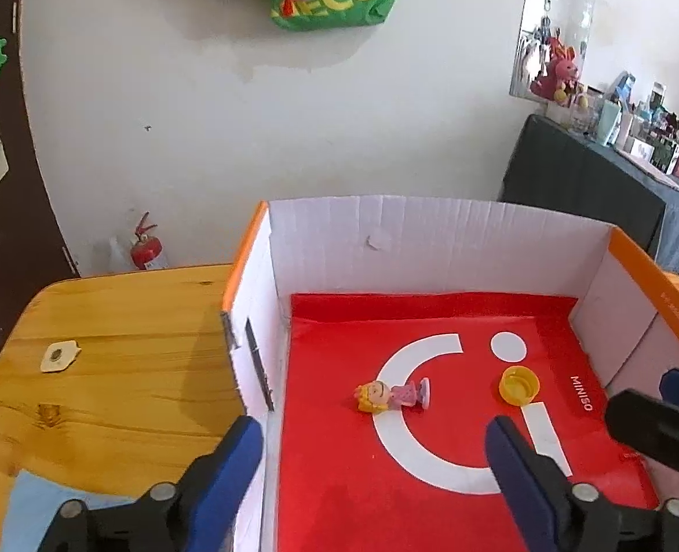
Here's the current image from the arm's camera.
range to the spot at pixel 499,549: 13.8 cm
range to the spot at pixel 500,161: 119.3 cm
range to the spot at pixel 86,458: 19.0 cm
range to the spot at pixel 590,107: 88.3 cm
